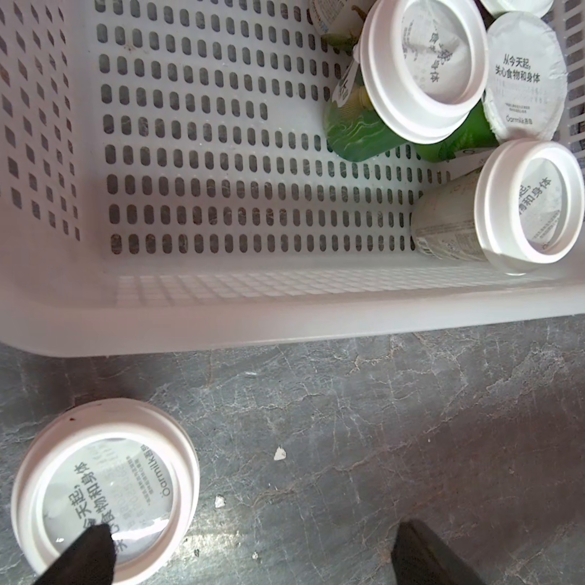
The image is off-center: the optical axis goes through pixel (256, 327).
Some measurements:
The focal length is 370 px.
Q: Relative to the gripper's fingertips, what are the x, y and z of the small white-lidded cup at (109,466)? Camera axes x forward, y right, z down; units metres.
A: (0.061, -0.061, 0.003)
